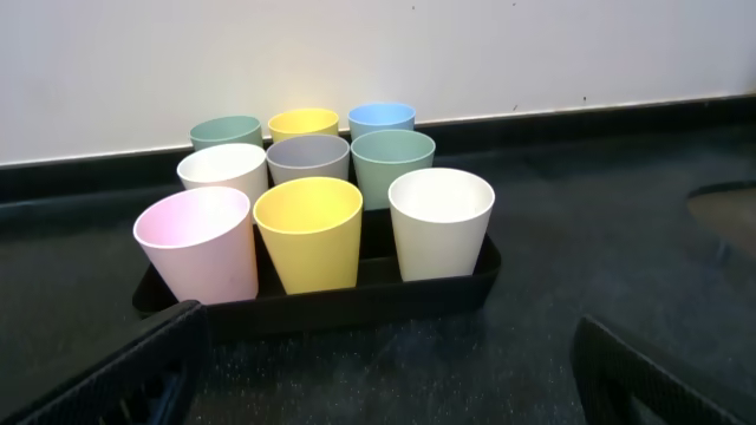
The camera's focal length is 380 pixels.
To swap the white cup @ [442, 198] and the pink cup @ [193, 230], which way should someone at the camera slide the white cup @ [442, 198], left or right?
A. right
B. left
B
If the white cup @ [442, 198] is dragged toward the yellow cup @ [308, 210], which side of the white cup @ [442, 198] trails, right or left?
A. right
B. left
A
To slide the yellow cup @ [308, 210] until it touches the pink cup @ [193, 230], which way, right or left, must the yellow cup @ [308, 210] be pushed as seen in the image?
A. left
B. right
A
